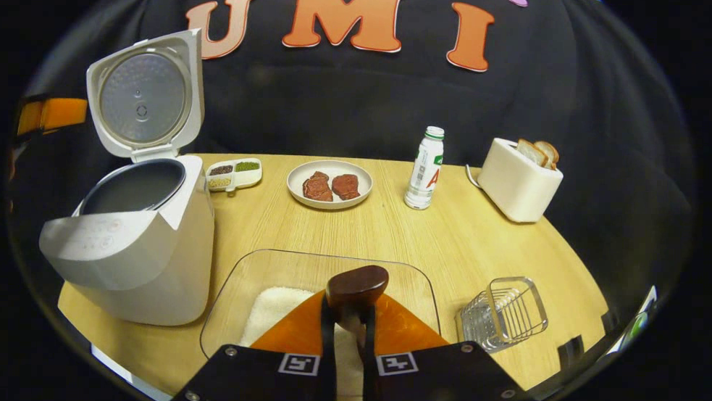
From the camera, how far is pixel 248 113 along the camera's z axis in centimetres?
69.0

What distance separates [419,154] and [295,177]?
0.327 metres

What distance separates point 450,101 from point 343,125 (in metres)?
0.398

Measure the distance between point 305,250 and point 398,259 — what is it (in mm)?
165

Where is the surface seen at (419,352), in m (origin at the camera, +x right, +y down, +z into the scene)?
(0.025, 0.067, 0.069)

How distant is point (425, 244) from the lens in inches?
16.76

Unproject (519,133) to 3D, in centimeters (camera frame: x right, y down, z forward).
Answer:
(69.5, -30.6, 75.9)

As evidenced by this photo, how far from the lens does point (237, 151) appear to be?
2.587 ft

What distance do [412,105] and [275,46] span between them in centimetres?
51.0

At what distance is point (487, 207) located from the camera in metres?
0.551

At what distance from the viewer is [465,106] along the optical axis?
70.7 centimetres

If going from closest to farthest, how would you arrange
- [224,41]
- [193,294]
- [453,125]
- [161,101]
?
[193,294]
[161,101]
[224,41]
[453,125]

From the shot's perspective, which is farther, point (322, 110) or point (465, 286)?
point (322, 110)

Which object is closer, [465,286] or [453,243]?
[465,286]

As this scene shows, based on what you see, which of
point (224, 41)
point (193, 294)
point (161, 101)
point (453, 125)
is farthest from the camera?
point (453, 125)

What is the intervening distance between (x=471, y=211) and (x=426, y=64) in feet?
1.778

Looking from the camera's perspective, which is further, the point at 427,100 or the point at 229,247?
the point at 427,100

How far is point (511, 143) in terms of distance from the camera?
54.0cm

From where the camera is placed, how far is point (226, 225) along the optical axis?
1.432 feet

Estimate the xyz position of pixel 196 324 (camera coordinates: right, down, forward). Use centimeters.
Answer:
(-22.4, 20.7, 22.7)

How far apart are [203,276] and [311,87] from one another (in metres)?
0.671

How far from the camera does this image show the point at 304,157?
2.500ft

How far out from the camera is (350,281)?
110 millimetres
